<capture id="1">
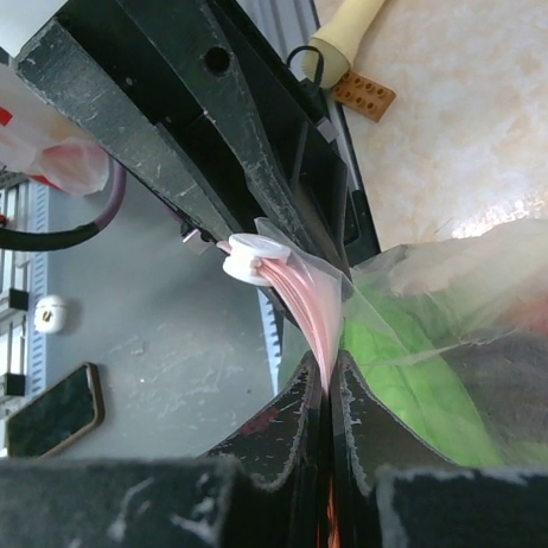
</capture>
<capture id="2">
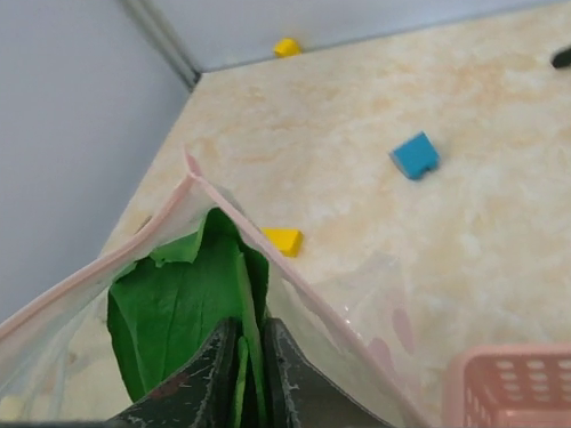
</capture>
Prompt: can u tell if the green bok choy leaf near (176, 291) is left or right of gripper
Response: left

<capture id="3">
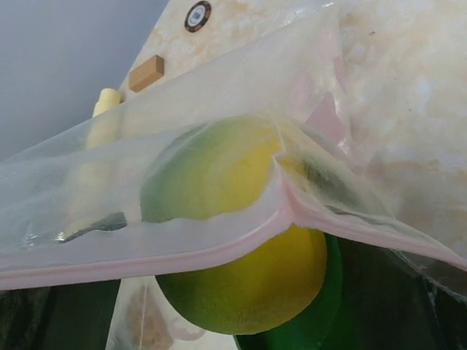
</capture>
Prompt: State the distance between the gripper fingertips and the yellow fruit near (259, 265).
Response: 4 cm

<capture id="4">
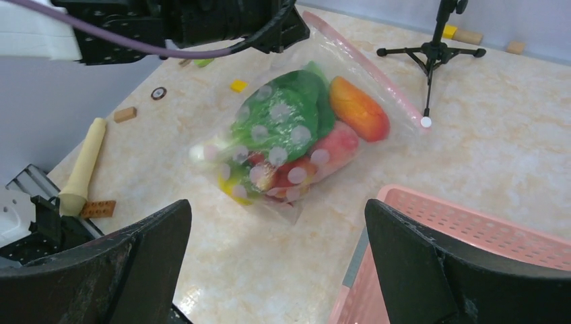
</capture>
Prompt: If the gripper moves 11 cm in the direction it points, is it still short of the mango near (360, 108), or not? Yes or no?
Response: yes

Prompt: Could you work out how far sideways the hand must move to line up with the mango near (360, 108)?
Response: right 11 cm

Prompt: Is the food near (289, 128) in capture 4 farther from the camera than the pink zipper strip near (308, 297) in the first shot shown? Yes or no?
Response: yes

